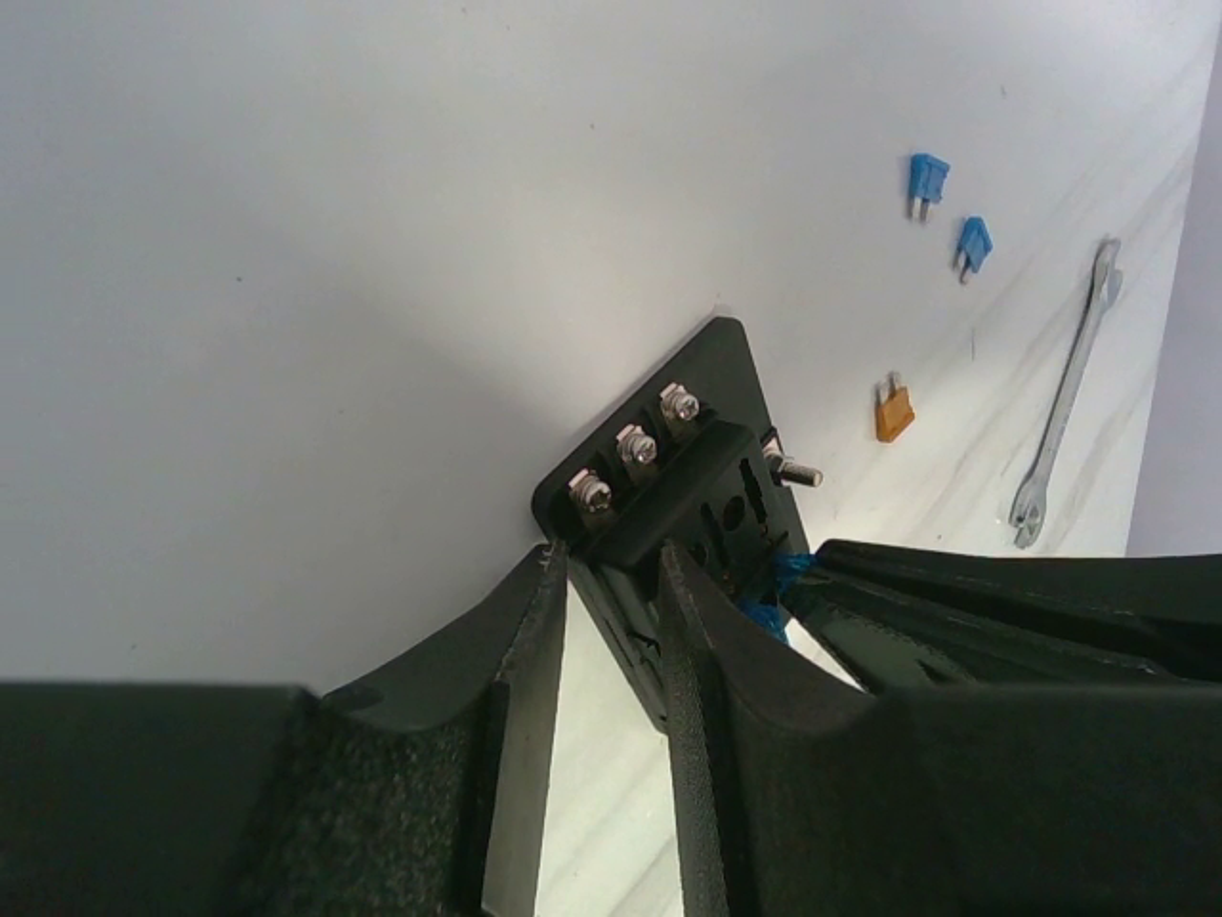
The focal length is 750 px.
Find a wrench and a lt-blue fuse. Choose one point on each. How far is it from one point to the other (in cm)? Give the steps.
Wrench: at (1028, 511), depth ≈ 37.0 cm
Lt-blue fuse: at (974, 249), depth ≈ 27.3 cm
Difference across the image ≈ 12.7 cm
Depth difference = 37.0 - 27.3 = 9.7 cm
Straight-line distance = √(difference across the image² + depth difference²) = √(12.7² + 9.7²) = 16.0 cm
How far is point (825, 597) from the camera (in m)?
0.162
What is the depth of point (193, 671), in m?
0.111
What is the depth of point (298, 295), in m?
0.112
